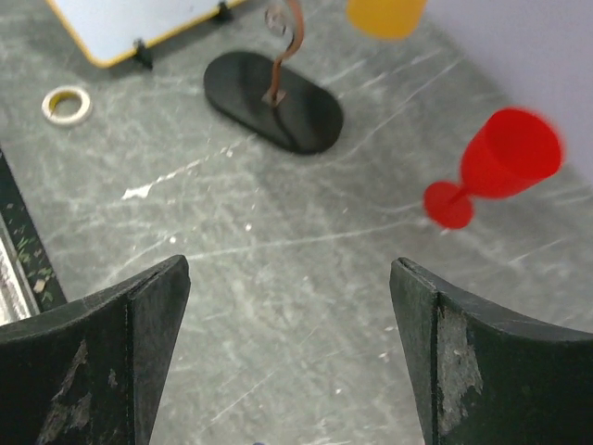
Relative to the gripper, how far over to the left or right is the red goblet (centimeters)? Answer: Lining my fingers up with the red goblet takes a sideways move of 24.1 cm right.
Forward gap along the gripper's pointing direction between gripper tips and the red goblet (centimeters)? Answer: Ignoring sideways offset, the red goblet is ahead of the fingertips along the approach axis by 23.6 cm.
